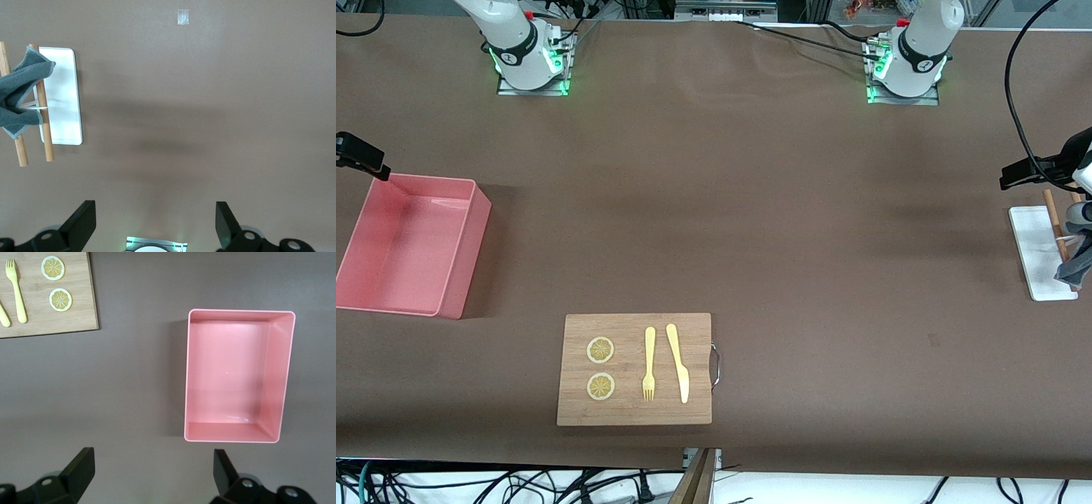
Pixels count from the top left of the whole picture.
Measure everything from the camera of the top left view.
Query: How far is the dark-grey cloth at pixel (18, 99) beyond where the jaws currently end, along the gripper axis?
Result: 21.4 centimeters
Query: Which direction along the image's vertical axis must the gripper shift to point at the dark-grey cloth at pixel (18, 99)?
Result: Up
Query: Please say whether the dark-grey cloth at pixel (18, 99) lies to the right of the robot's hand.
Result: No
